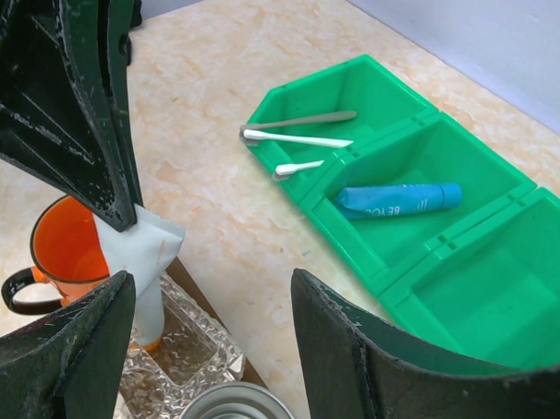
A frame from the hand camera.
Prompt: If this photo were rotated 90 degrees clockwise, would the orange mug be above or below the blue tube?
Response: above

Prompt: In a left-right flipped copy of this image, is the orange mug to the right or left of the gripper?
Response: right

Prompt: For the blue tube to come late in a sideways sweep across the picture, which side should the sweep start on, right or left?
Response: left

